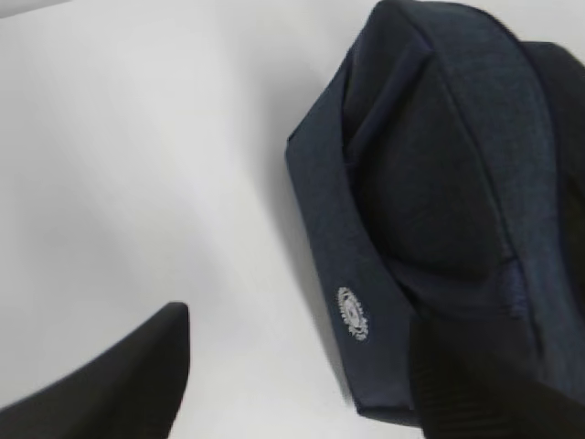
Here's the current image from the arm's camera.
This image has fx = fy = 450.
Am I closer to the small white logo or to the bag located at (435, 159)? Answer: The bag.
